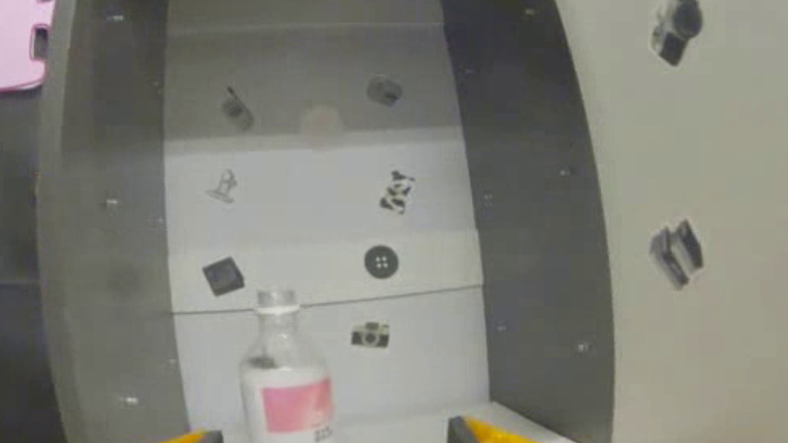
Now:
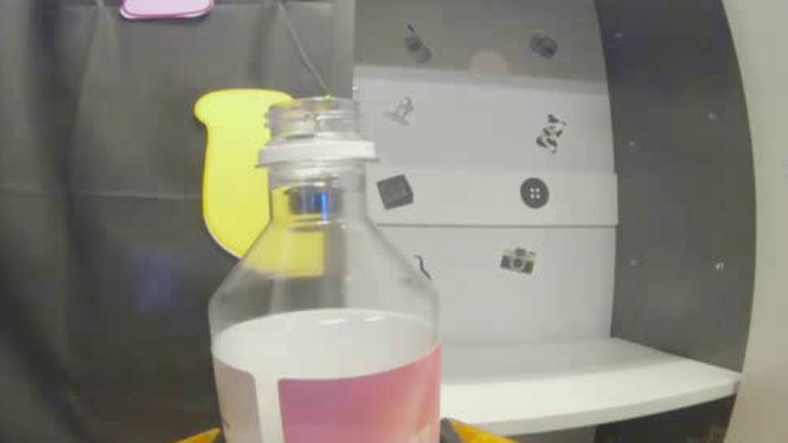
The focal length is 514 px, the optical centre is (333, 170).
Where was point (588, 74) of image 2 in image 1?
[440, 119]
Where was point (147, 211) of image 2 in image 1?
[3, 298]
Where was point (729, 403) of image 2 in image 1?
out of view
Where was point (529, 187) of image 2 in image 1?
[375, 256]
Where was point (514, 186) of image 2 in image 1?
[358, 256]
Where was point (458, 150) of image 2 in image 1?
[291, 224]
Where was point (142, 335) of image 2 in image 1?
[22, 421]
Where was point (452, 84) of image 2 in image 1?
[276, 148]
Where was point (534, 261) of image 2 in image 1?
[388, 334]
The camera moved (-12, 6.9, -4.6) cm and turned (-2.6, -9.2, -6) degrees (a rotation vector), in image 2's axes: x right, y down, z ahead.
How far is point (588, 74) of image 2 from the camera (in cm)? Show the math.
Match in image 1: (440, 119)
Lens distortion: too large to triangulate
Estimated depth ~ 65.4 cm
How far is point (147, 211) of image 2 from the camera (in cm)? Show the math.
Match in image 1: (3, 298)
Lens distortion: too large to triangulate
Estimated depth ~ 79.3 cm
